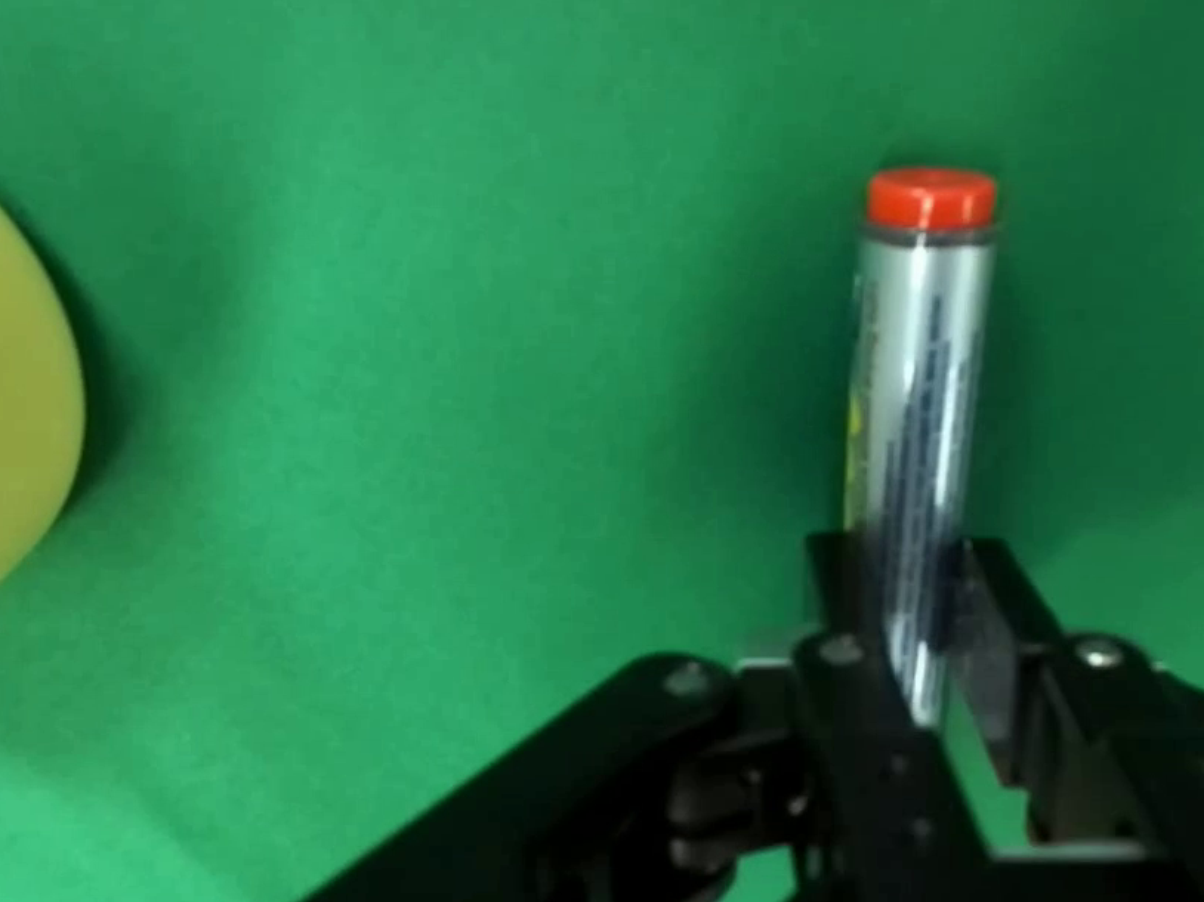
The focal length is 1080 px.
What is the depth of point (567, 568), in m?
0.189
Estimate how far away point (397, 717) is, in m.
0.203
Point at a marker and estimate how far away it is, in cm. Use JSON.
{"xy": [926, 255], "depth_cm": 14.5}
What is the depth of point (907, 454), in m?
0.155
